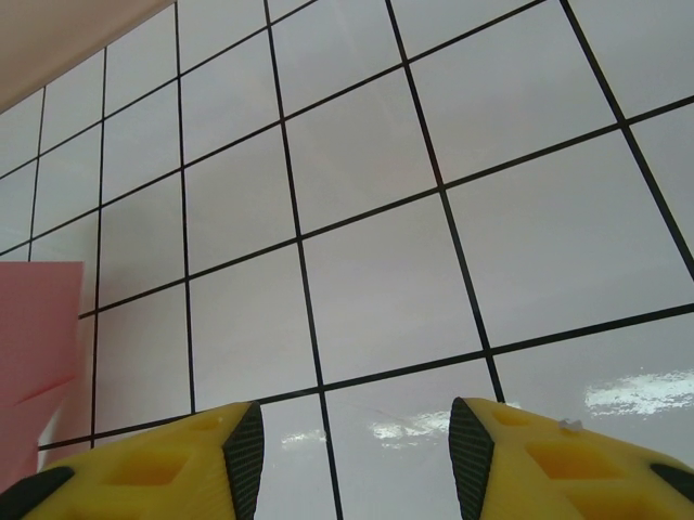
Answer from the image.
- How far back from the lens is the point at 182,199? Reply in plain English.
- Close to 35.0 cm.
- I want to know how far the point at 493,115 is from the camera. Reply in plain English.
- Maybe 25.7 cm.
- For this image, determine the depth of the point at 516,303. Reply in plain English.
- I'd say 22.5 cm.
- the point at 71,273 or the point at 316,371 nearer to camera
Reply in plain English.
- That would be the point at 316,371.
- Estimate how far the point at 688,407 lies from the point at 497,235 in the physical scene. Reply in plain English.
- The distance is about 11.5 cm.
